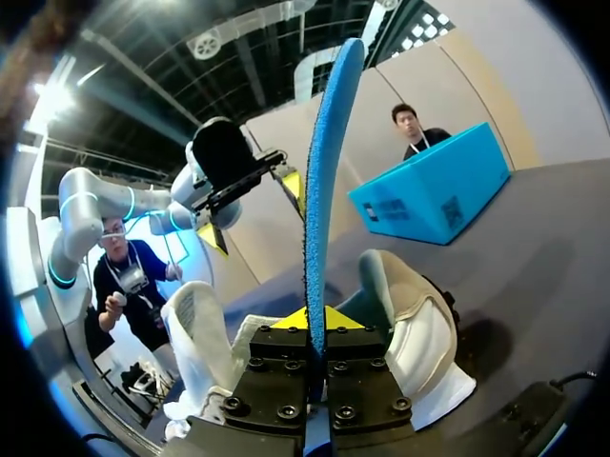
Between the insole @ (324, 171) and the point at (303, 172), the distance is 163.3cm.
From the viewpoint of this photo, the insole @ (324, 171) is 7.4cm away.
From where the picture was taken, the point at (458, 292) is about 17.6cm away.
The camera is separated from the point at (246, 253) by 186.3cm.
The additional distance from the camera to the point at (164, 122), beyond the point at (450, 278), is 301.8cm.
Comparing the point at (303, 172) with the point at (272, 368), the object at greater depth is the point at (303, 172).
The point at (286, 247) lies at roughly 171.7cm from the camera.
